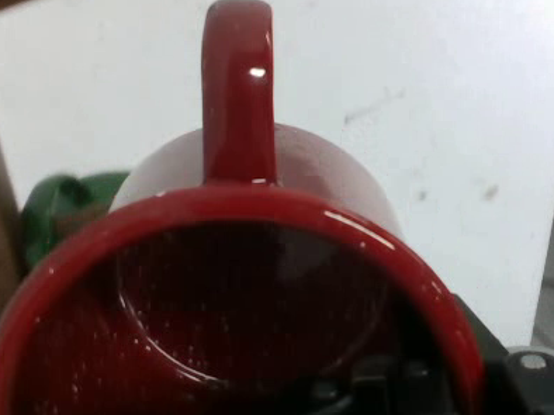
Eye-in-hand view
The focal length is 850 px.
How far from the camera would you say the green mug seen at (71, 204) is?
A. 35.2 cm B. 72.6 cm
A.
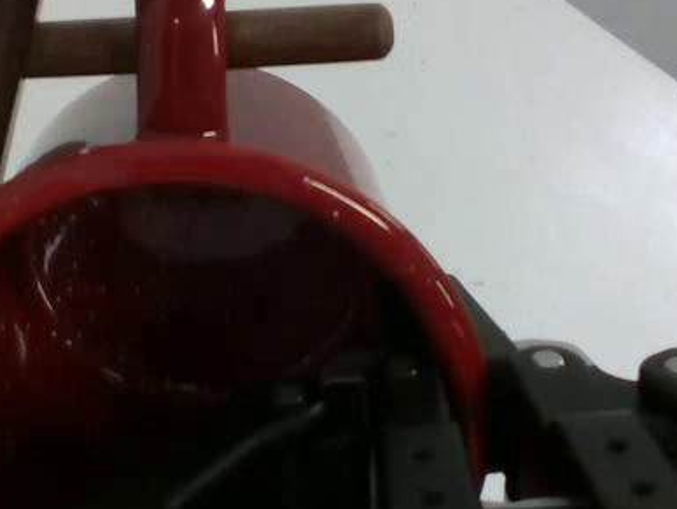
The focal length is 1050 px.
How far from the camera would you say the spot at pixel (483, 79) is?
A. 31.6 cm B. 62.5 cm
B.
